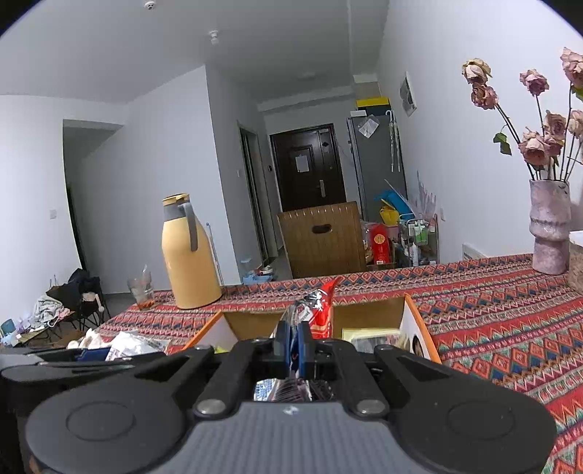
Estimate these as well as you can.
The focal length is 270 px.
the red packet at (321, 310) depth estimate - 14.0 cm
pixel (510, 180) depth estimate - 77.5 cm
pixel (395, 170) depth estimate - 282.3 cm
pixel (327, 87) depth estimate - 379.7 cm
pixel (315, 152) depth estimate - 464.2 cm
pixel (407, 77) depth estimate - 170.7 cm
